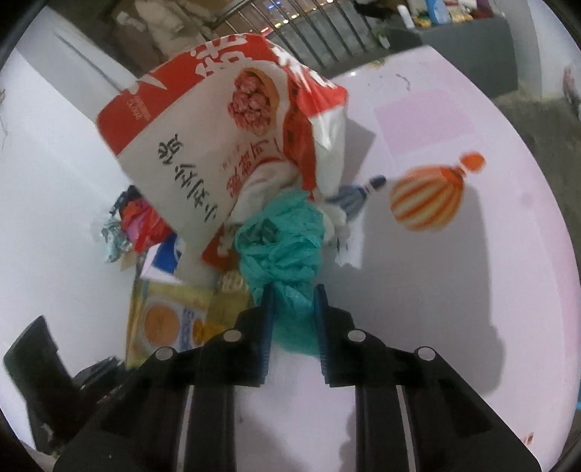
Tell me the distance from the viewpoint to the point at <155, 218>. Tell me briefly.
The distance from the camera to the point at <155, 218> is 22.1 cm.

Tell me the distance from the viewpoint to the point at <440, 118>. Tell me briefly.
The distance from the camera to the point at <440, 118> is 17.7 cm.

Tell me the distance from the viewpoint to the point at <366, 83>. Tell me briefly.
The distance from the camera to the point at <366, 83> is 28.5 cm.

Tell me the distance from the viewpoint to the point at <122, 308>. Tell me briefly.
The distance from the camera to the point at <122, 308> is 121.6 cm.

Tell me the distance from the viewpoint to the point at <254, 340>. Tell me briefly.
The distance from the camera to the point at <254, 340> is 8.0 cm.

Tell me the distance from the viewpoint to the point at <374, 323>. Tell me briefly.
The distance from the camera to the point at <374, 323> is 13.4 cm.

